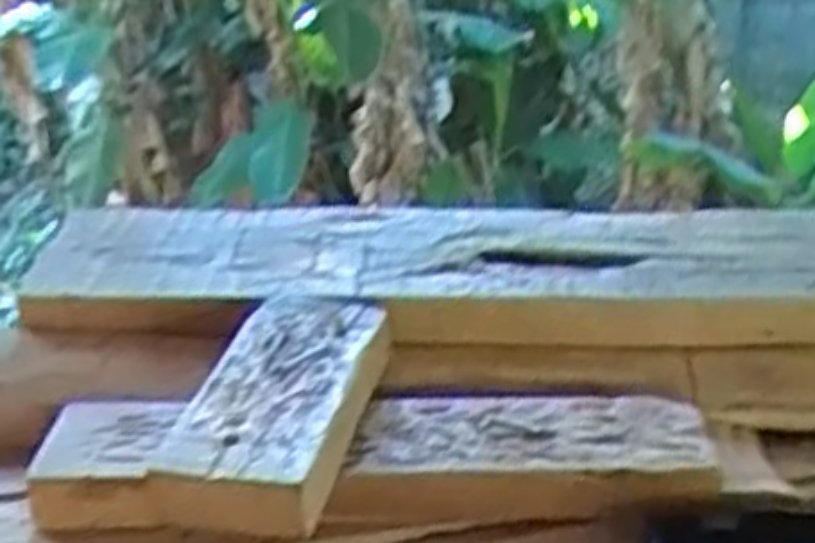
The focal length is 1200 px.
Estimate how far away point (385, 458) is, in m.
0.482
